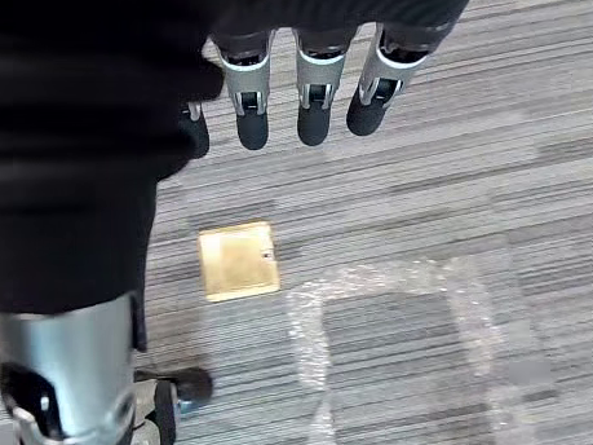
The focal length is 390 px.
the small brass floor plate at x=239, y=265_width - 10.9 centimeters.
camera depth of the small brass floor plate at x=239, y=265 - 58.9 centimeters.
